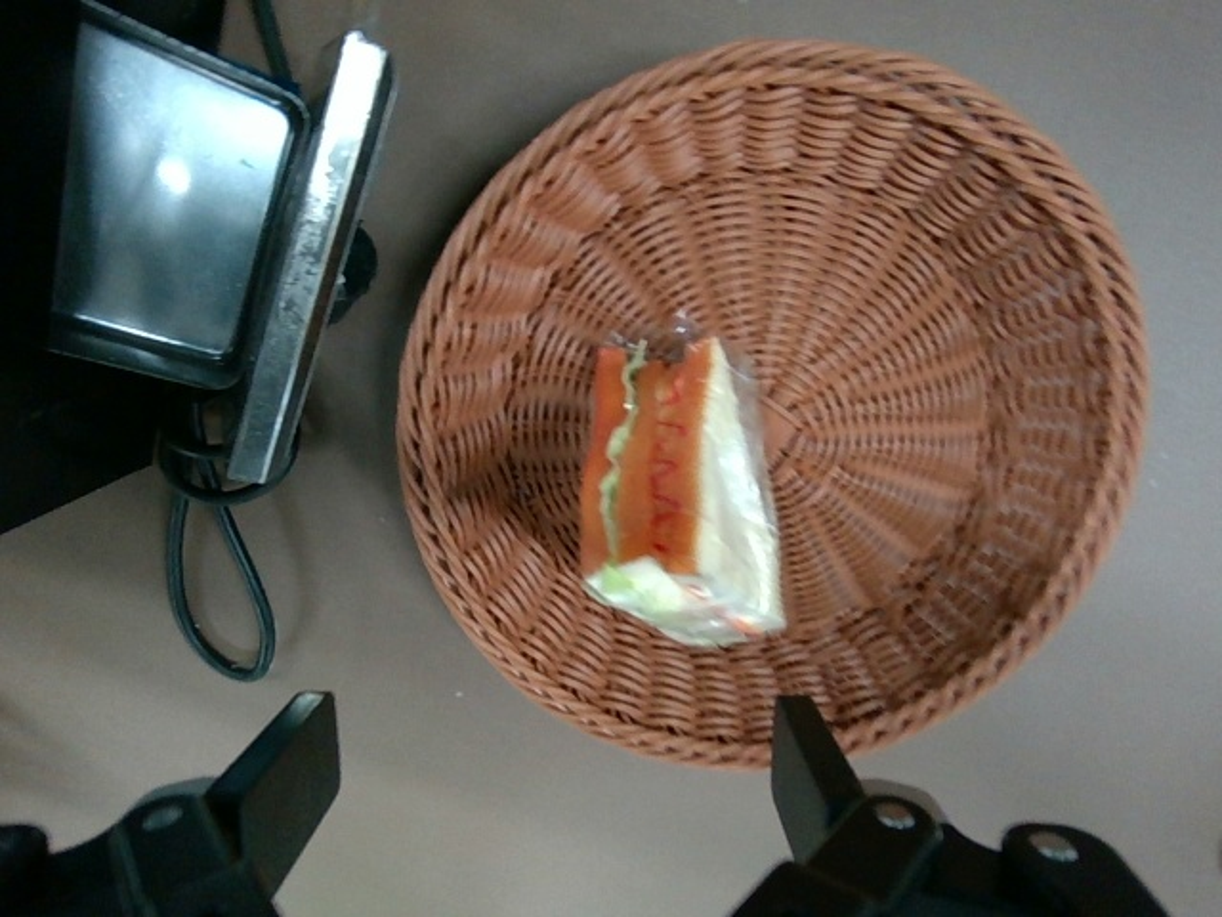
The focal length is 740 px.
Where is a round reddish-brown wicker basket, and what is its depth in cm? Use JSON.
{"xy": [955, 285], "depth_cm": 31.4}
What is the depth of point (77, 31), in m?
0.22
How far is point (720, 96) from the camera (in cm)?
25.9
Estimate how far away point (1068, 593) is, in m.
0.31
